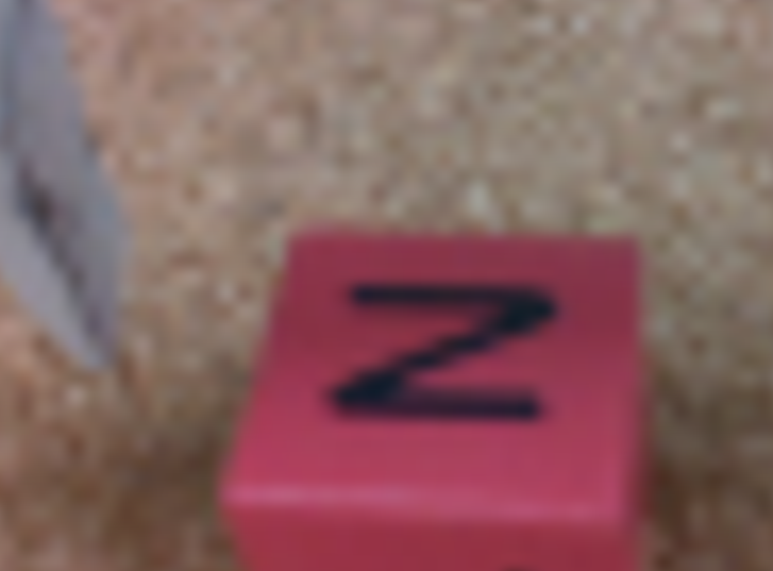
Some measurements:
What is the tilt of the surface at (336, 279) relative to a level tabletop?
1 deg
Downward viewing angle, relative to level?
47 deg
